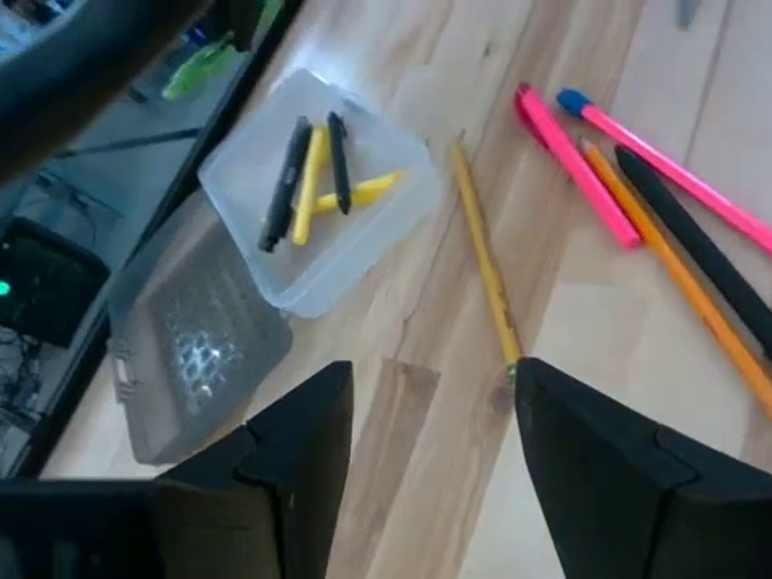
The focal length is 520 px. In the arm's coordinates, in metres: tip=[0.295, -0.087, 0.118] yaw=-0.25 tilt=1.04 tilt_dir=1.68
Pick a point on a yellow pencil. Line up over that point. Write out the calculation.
Yellow pencil: at (483, 264)
Spot straight below the gripper: (591, 503)
Gap right in the picture ≈ -0.030 m
Gap up in the picture ≈ 0.125 m
Picture right, in the arm's axes = (cos(yaw), sin(yaw)) = (cos(-0.25), sin(-0.25)) = (0.969, -0.247)
Picture up, in the arm's axes = (-sin(yaw), cos(yaw)) = (0.247, 0.969)
Move = gap right · picture right + gap up · picture up = -0.030 · (0.969, -0.247) + 0.125 · (0.247, 0.969) = (0.002, 0.129) m
Goal = tip + move = (0.295, -0.087) + (0.002, 0.129) = (0.297, 0.042) m
Length of the move = √(0.002² + 0.129²) = 0.129 m
Already lined up (within 0.02 m)? 0.129 ≥ 0.02, so no
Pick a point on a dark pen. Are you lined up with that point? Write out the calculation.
Dark pen: at (716, 275)
Spot straight below the gripper: (591, 503)
Gap right in the picture ≈ 0.069 m
Gap up in the picture ≈ 0.077 m
Picture right, in the arm's axes = (cos(yaw), sin(yaw)) = (cos(-0.25), sin(-0.25)) = (0.969, -0.247)
Picture up, in the arm's axes = (-sin(yaw), cos(yaw)) = (0.247, 0.969)
Move = gap right · picture right + gap up · picture up = 0.069 · (0.969, -0.247) + 0.077 · (0.247, 0.969) = (0.086, 0.058) m
Goal = tip + move = (0.295, -0.087) + (0.086, 0.058) = (0.381, -0.029) m
Length of the move = √(0.086² + 0.058²) = 0.104 m
Lined up (within 0.02 m)? 0.104 ≥ 0.02, so no
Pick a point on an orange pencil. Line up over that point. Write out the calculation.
Orange pencil: at (702, 309)
Spot straight below the gripper: (591, 503)
Gap right in the picture ≈ 0.060 m
Gap up in the picture ≈ 0.065 m
Picture right, in the arm's axes = (cos(yaw), sin(yaw)) = (cos(-0.25), sin(-0.25)) = (0.969, -0.247)
Picture up, in the arm's axes = (-sin(yaw), cos(yaw)) = (0.247, 0.969)
Move = gap right · picture right + gap up · picture up = 0.060 · (0.969, -0.247) + 0.065 · (0.247, 0.969) = (0.074, 0.048) m
Goal = tip + move = (0.295, -0.087) + (0.074, 0.048) = (0.369, -0.039) m
Length of the move = √(0.074² + 0.048²) = 0.088 m
Already lined up (within 0.02 m)? 0.088 ≥ 0.02, so no
